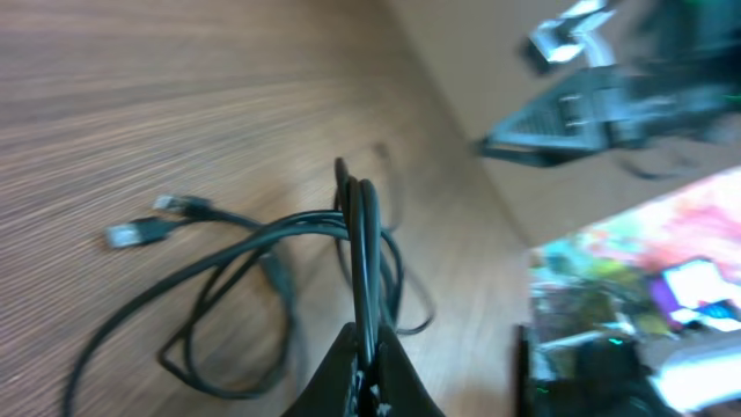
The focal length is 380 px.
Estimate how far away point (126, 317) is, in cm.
18.8
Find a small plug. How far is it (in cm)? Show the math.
Pixel: (147, 231)
Opposite edges: (108, 240), (178, 223)
Apparent size = √((178 - 108)² + (240 - 223)²) = 72 px
Actual size ≈ 3.8 cm
Depth = focal length × actual size / apparent size = 380 × 3.8 / 72 = 20.1 cm
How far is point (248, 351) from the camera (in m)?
0.23
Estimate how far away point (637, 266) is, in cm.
207.9
